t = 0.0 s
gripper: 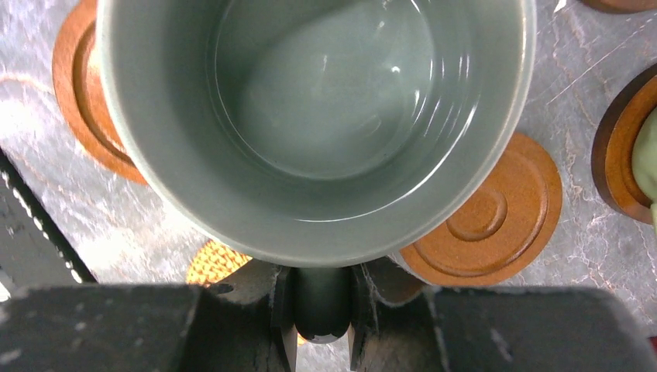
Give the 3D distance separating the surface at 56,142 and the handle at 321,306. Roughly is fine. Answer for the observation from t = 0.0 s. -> 196 millimeters.
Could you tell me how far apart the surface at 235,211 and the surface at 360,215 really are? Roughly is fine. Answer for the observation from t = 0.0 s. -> 36 millimeters.
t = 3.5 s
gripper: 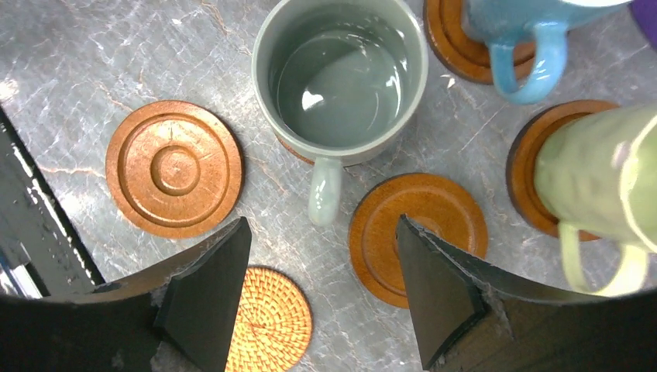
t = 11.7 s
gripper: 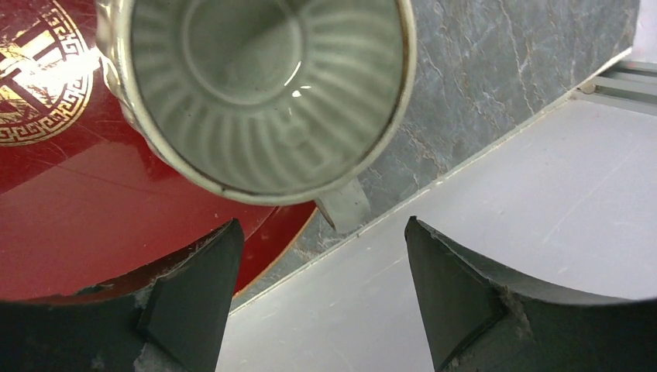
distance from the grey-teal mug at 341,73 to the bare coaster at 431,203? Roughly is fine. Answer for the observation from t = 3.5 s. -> 122 millimeters.
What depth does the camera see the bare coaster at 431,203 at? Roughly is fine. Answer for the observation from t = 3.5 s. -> 261 millimeters.
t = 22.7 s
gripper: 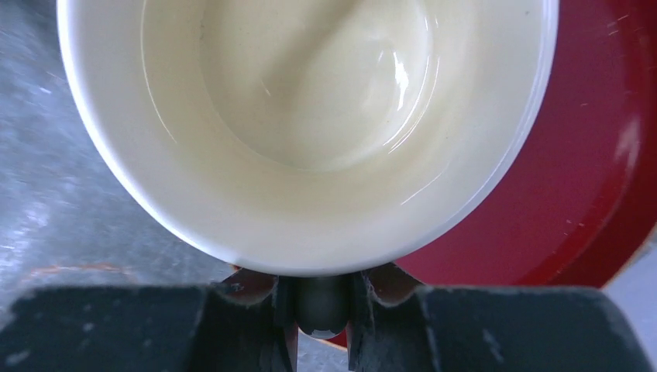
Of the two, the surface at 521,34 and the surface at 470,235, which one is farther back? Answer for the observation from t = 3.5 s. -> The surface at 470,235.
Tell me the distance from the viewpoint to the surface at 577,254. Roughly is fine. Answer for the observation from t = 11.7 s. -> 217 millimeters.
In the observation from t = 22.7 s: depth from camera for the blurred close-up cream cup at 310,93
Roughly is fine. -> 123 millimeters.
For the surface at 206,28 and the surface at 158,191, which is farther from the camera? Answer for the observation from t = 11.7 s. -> The surface at 158,191.
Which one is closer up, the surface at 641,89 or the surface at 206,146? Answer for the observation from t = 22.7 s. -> The surface at 206,146.
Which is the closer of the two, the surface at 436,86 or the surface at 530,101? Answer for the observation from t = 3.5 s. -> The surface at 530,101.
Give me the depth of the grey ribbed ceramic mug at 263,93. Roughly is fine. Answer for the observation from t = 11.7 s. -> 167 millimeters.
